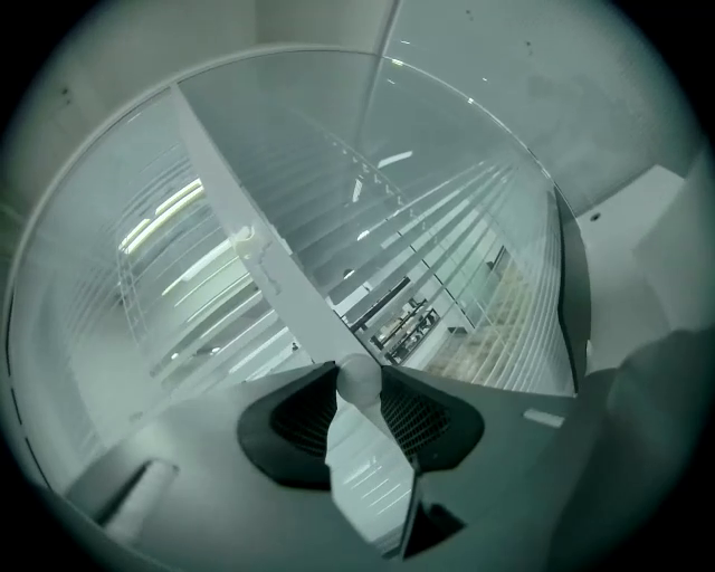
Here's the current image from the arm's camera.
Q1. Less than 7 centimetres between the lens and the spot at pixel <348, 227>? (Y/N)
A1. N

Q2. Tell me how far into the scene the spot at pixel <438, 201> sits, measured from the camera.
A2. 22.2 centimetres

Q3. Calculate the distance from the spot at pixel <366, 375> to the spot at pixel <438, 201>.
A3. 24.5 centimetres

